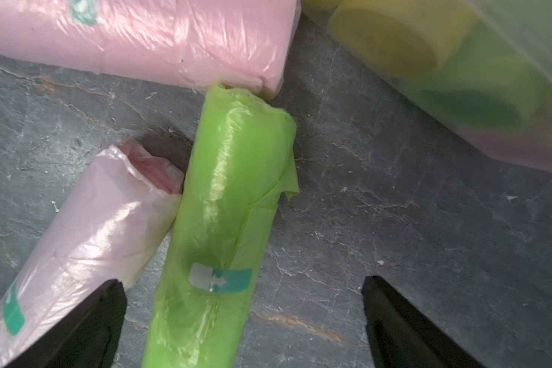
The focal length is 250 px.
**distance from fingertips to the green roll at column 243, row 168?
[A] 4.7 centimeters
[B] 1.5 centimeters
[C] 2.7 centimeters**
A

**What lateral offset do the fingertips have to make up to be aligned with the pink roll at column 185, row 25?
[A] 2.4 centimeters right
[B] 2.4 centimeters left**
B

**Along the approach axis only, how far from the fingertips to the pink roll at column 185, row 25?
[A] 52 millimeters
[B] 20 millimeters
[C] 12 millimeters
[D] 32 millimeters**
A

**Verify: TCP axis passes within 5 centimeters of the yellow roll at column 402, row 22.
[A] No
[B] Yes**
A

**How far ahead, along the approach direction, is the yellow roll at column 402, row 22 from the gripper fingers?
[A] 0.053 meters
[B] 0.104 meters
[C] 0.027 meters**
A

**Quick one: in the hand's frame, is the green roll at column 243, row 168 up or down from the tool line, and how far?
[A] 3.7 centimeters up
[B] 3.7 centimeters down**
A

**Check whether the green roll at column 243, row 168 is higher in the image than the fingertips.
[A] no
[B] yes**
B

